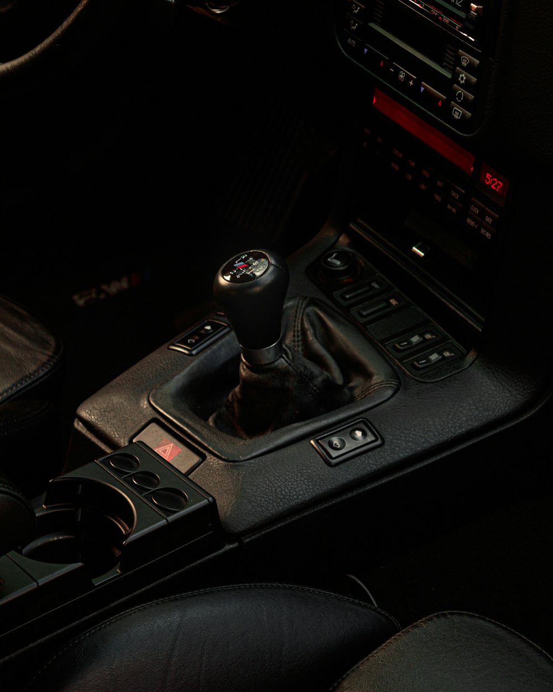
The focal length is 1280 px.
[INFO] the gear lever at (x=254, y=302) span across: 2.0 inches
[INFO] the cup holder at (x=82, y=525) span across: 3.1 inches
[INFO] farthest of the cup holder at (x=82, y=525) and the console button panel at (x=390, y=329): The console button panel
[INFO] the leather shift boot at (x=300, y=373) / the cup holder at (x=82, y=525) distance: 8.6 inches
